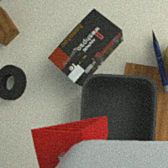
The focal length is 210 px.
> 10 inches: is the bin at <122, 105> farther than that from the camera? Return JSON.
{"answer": true}
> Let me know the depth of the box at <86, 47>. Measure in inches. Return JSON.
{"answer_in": 13.2}
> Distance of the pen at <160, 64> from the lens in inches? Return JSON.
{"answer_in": 13.4}
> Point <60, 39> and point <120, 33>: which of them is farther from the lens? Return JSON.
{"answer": "point <60, 39>"}
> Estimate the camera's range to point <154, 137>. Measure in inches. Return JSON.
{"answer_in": 11.4}
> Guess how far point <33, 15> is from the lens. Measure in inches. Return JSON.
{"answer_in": 17.0}
